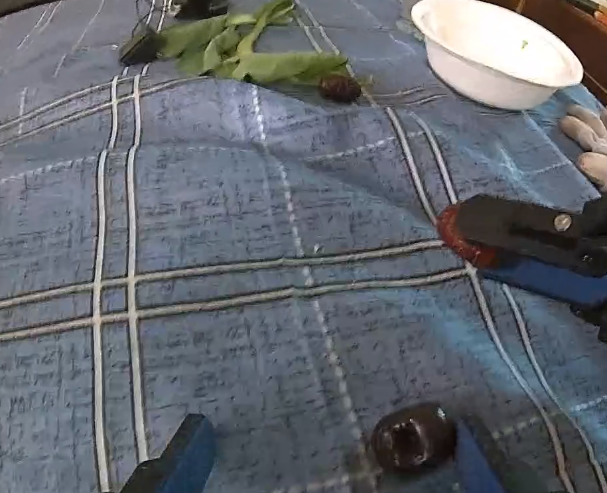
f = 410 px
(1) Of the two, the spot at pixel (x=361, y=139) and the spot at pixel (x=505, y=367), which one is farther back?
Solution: spot at pixel (x=361, y=139)
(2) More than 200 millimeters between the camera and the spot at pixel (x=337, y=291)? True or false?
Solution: False.
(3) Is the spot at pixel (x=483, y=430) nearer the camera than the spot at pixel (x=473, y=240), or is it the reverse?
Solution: spot at pixel (x=483, y=430)
